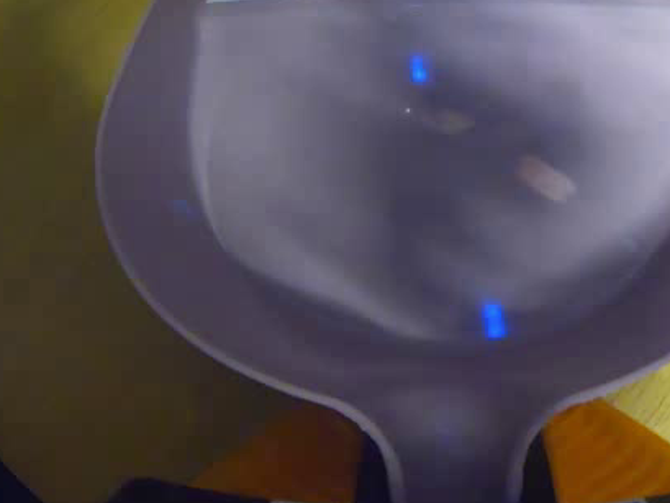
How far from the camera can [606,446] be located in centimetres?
9.6

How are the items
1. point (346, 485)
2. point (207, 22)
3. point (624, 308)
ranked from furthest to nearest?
point (207, 22)
point (624, 308)
point (346, 485)

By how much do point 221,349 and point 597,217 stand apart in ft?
0.364

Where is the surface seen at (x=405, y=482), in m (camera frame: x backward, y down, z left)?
(-0.102, 0.057, -0.012)

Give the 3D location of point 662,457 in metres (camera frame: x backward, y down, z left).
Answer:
(-0.087, 0.054, -0.063)

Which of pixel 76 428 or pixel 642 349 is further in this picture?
pixel 76 428

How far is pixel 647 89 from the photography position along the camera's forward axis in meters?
0.134

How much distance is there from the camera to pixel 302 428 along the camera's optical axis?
0.121m

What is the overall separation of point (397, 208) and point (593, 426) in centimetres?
8.9

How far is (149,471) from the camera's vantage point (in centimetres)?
18.0

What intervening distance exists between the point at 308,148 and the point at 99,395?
139 mm

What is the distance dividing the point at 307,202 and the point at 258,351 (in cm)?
5.7

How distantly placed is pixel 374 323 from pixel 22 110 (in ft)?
0.689

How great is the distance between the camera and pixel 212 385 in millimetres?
178

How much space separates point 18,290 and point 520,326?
20.4cm

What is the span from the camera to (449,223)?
0.497 ft

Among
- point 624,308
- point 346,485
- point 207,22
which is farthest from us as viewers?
point 207,22

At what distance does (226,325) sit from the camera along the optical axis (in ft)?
0.434

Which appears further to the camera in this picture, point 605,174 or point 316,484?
point 605,174

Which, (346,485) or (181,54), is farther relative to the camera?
(181,54)

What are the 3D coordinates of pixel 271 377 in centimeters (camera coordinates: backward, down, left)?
(-11.9, 3.4, 1.6)

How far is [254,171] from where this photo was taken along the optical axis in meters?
0.165

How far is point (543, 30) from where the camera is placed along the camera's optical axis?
0.467 feet
